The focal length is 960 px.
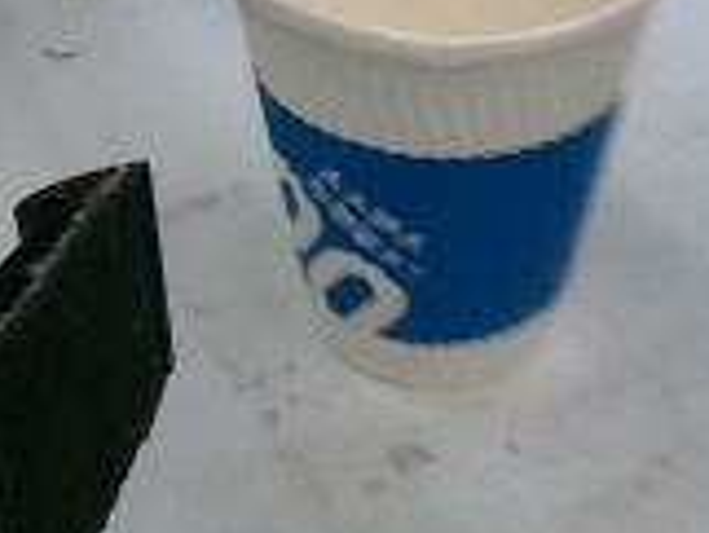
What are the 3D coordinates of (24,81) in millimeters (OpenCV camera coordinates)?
(-100, -56, 300)

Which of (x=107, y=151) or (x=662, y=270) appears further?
(x=107, y=151)

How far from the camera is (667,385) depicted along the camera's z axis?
203mm

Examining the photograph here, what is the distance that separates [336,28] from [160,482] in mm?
99

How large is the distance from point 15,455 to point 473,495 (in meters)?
0.13

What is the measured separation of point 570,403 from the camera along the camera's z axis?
201mm

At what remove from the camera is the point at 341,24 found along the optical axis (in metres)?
0.14

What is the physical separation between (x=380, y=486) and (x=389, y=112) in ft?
0.26

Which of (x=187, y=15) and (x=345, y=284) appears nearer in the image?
(x=345, y=284)

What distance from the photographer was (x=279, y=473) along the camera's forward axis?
0.19 metres

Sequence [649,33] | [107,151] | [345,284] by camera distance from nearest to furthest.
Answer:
[345,284] → [107,151] → [649,33]

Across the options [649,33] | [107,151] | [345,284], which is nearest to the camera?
[345,284]

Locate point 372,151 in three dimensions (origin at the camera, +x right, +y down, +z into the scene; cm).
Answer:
(0.3, -1.9, 15.7)

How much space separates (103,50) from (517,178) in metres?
0.19

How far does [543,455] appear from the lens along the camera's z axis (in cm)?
19.2

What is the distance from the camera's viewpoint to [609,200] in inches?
9.81

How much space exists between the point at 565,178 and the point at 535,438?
0.193 feet

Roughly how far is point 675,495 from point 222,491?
89mm

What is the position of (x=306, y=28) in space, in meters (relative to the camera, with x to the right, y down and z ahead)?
(-0.007, -0.036, 0.145)

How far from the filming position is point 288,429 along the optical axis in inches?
7.87

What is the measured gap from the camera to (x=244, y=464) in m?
0.19

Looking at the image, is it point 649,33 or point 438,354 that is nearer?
point 438,354

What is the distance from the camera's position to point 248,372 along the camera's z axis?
0.694ft
